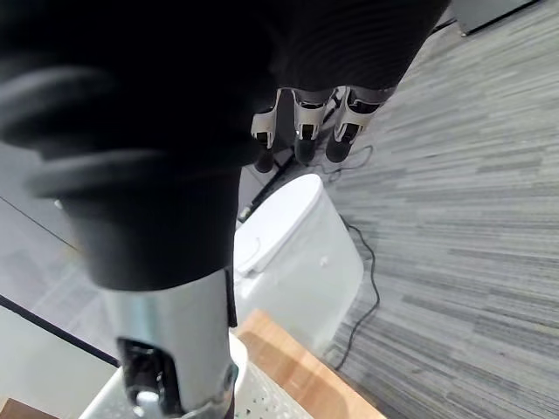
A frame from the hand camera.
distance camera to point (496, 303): 635 millimeters.
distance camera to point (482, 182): 856 millimeters.
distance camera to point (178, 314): 64 millimeters.
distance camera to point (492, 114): 1021 millimeters.
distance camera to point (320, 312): 874 millimeters.
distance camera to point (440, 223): 864 millimeters.
